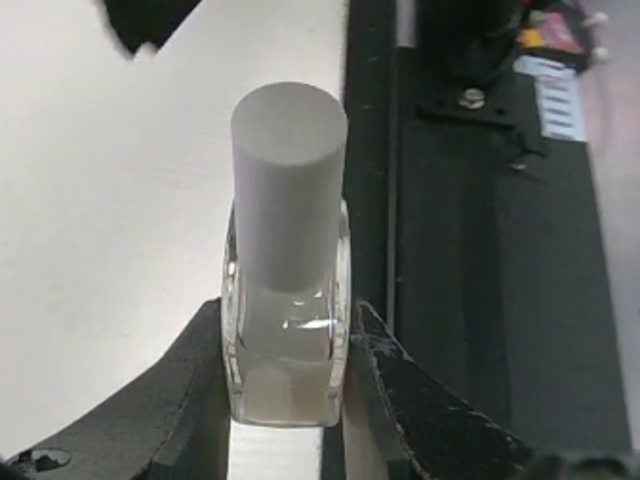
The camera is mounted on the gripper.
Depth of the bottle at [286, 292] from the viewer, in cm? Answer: 11.2 cm
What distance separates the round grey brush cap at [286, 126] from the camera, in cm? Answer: 9.7 cm
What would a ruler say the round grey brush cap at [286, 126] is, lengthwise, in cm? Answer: 3.1 cm
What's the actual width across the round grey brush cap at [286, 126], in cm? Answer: 1.4 cm
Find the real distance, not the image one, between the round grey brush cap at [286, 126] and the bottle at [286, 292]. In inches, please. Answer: 1.1 in
